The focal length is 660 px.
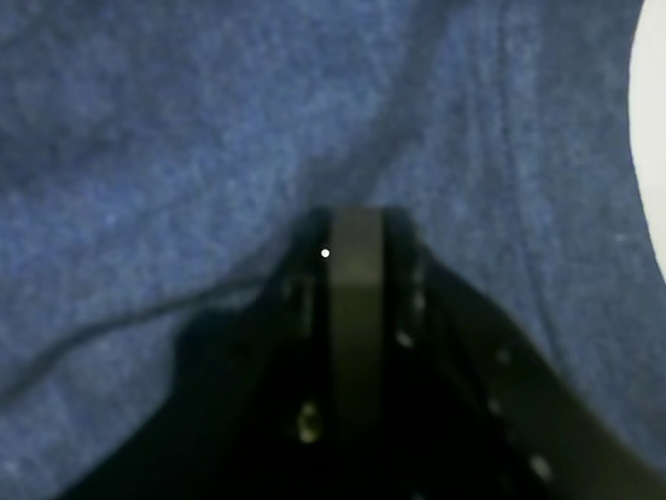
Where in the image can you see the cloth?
[3,98]

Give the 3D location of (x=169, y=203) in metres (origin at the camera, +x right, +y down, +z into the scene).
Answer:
(-0.026, -0.007, 0.114)

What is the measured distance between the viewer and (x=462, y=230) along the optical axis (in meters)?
0.120

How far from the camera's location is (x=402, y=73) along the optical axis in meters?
0.120

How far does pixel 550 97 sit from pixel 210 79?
6.1 centimetres

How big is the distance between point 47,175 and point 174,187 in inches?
0.75

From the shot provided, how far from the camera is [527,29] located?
121 millimetres

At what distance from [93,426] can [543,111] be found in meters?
0.094

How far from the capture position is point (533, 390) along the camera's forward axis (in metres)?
0.073

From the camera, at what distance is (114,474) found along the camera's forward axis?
66 millimetres

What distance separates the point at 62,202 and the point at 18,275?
13 millimetres

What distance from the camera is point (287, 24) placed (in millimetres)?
119

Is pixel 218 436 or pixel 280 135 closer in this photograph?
pixel 218 436

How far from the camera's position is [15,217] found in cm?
11.1

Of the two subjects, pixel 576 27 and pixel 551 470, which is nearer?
pixel 551 470

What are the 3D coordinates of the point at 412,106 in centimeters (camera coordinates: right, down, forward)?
(1.5, -2.6, 12.0)

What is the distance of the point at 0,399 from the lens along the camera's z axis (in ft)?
0.357
